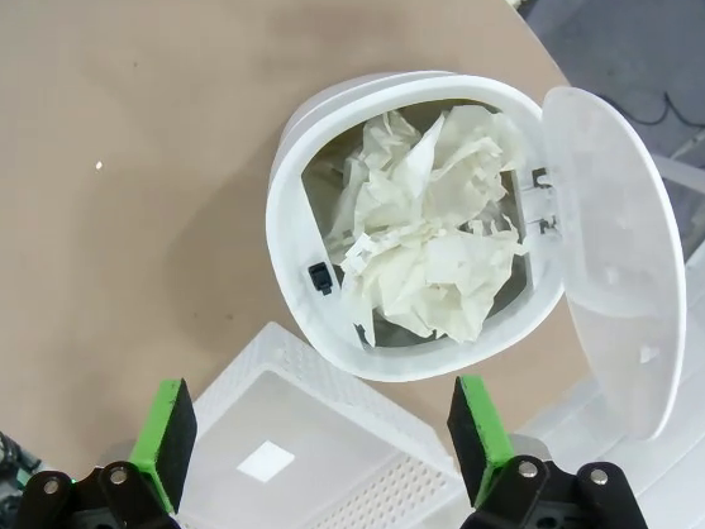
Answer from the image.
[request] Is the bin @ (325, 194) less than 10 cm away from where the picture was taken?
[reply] No
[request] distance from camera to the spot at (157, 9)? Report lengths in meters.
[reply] 0.244 m, roughly.
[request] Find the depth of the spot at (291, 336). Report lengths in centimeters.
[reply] 34.2 cm.
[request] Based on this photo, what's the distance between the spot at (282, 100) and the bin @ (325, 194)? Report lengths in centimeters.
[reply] It comes to 11.5 cm.
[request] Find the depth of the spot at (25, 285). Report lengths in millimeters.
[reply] Depth: 306 mm.
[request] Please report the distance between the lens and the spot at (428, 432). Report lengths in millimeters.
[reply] The camera is 380 mm from the spot at (428, 432).
